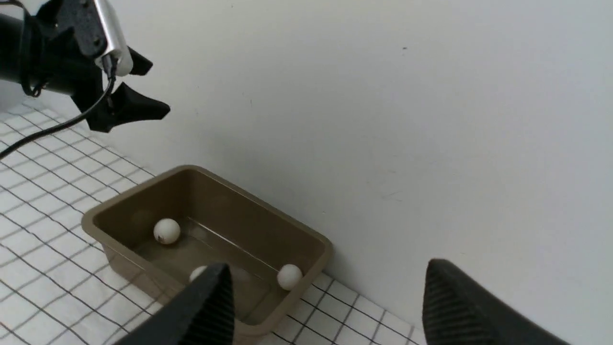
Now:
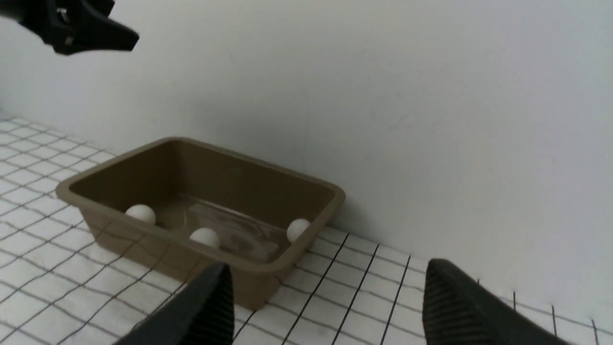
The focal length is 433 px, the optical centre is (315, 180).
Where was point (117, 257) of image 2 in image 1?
[126, 283]
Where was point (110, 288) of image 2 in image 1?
[119, 317]
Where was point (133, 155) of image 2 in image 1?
[151, 187]
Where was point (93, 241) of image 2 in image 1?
[107, 264]
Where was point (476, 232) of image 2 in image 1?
hidden
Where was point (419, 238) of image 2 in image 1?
[395, 297]
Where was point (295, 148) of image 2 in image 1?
[298, 197]
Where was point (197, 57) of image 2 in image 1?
[220, 99]
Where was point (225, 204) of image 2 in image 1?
[228, 235]
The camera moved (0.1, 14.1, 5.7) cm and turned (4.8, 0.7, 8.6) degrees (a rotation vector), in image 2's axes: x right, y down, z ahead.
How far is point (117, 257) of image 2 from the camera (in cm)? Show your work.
Same point in image 1: (126, 283)
Lens distortion: small
Corrected for the turn = (126, 283) rotated by (-4.8, -0.7, -8.6) degrees = (135, 351)
Disparity in y = 351 - 257 = 94 px
Pixels from centre = 351 - 180 = 171 px
Depth = (focal length × move down - pixels from centre × move ahead) / disparity = (433 × 14.1 - 171 × 5.7) / 94 = (6105.3 - 974.7) / 94 = 5130.6 / 94 = 54.6 cm
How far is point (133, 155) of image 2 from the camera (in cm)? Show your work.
Same point in image 1: (151, 187)
Lens distortion: small
Corrected for the turn = (151, 187) rotated by (-4.8, -0.7, -8.6) degrees = (149, 249)
Disparity in y = 249 - 155 = 94 px
Pixels from centre = 249 - 180 = 69 px
Depth = (focal length × move down - pixels from centre × move ahead) / disparity = (433 × 14.1 - 69 × 5.7) / 94 = (6105.3 - 393.3) / 94 = 5712 / 94 = 60.8 cm
